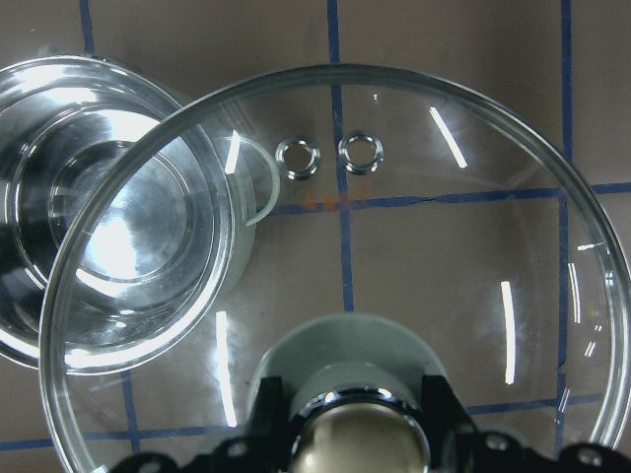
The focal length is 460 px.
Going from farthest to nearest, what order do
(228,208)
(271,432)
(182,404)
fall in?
(182,404) → (228,208) → (271,432)

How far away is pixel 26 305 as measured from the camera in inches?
16.03

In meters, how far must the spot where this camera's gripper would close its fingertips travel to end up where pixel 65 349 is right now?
0.120

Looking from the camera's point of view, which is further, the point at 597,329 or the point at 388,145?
the point at 597,329

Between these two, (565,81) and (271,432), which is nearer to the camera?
(271,432)

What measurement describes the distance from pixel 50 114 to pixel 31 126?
0.070 ft

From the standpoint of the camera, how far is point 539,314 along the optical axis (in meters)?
0.496

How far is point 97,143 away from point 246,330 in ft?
0.775

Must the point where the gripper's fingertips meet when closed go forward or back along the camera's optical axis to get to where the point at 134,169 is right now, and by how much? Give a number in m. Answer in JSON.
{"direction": "forward", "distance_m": 0.031}

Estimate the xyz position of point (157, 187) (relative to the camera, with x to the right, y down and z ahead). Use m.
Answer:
(-0.157, -0.044, 0.436)

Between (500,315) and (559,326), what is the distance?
68mm

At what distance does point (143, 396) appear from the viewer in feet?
1.617

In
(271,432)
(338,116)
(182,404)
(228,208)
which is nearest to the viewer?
(271,432)

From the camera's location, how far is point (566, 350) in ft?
1.647

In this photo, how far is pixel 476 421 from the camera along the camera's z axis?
50.8cm

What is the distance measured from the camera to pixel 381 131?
0.466 m

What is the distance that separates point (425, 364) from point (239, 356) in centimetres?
36.9

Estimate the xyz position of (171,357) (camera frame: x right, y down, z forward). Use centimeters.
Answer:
(-16.1, 13.3, 48.9)

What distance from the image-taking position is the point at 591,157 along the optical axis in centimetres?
47.7

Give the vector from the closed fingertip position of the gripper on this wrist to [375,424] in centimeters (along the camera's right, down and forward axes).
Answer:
(0.4, -0.7, -3.4)

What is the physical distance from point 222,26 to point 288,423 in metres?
0.418

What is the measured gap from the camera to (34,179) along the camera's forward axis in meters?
0.422

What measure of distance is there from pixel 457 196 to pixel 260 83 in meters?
0.336

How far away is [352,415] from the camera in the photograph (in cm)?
12.6

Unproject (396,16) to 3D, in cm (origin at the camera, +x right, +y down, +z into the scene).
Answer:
(7.5, -21.6, 45.3)

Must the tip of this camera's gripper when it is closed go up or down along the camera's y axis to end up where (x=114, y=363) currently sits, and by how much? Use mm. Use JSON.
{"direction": "down", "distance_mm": 44}
